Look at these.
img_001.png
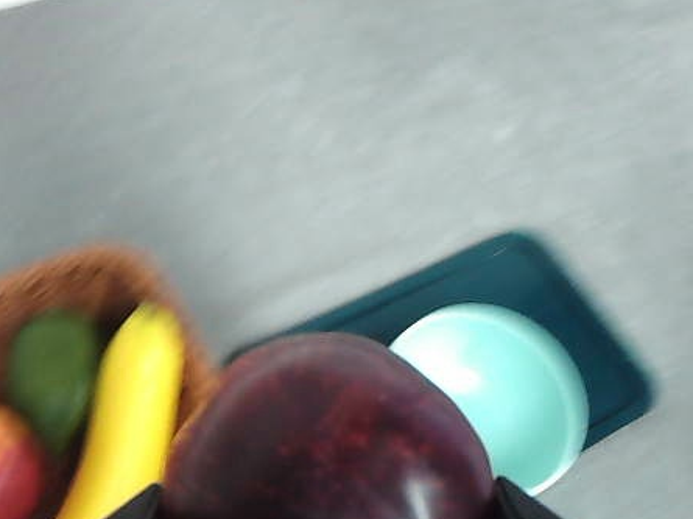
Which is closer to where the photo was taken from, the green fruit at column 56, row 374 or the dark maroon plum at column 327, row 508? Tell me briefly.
The dark maroon plum is closer.
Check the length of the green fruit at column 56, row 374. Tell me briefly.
It's 7.4 cm long.
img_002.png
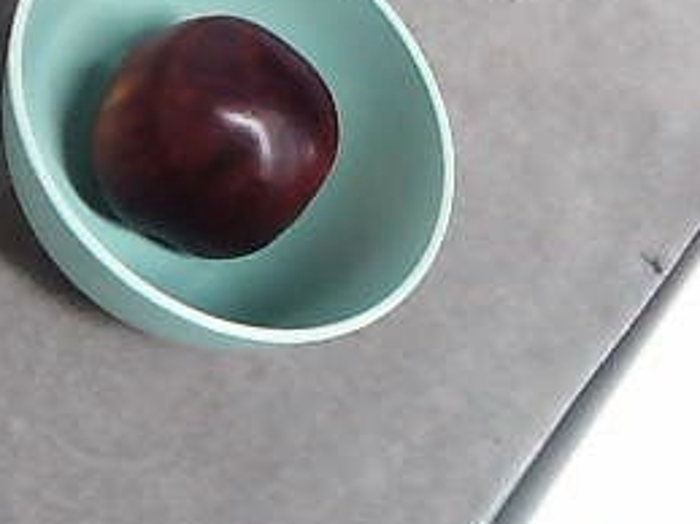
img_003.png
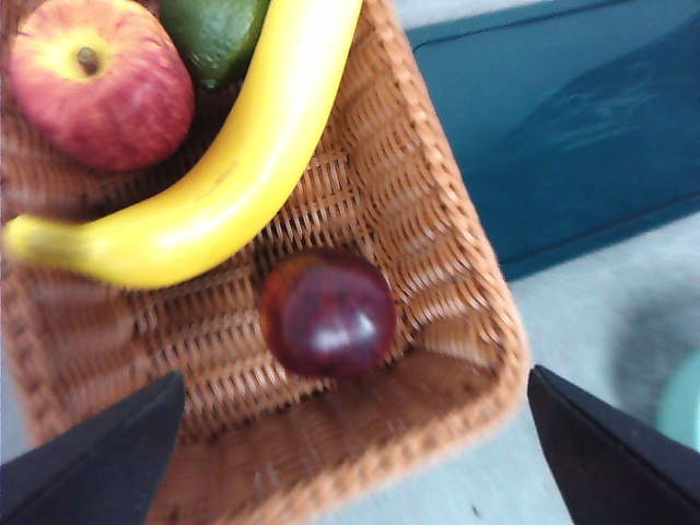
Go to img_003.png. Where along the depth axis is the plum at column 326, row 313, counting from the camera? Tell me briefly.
Somewhere near 20.1 cm.
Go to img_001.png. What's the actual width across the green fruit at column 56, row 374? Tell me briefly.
4.5 cm, roughly.
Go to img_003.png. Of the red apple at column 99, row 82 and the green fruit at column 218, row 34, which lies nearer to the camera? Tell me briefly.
That's the red apple.
